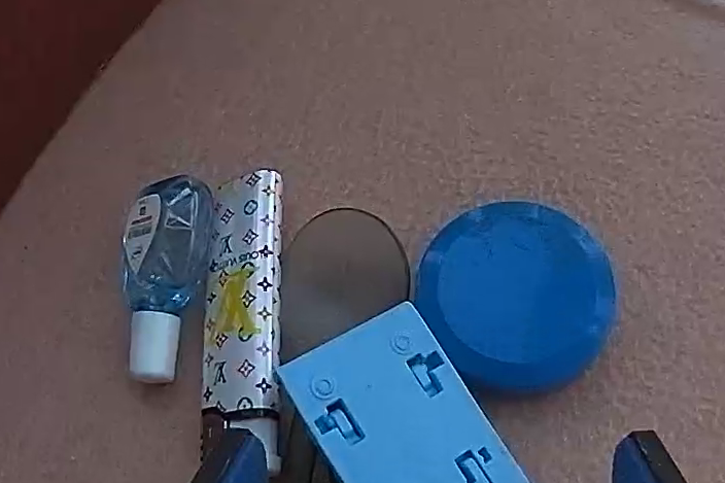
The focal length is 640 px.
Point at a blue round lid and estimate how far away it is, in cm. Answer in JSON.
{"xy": [517, 297], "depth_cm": 15.2}
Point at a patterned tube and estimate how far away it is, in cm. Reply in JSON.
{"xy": [244, 302], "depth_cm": 15.3}
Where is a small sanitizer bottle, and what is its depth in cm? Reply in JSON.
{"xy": [167, 261], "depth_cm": 15.6}
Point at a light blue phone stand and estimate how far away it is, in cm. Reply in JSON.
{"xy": [435, 477], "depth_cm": 13.3}
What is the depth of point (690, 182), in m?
0.18
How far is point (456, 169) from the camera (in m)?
0.18
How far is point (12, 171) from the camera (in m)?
0.18
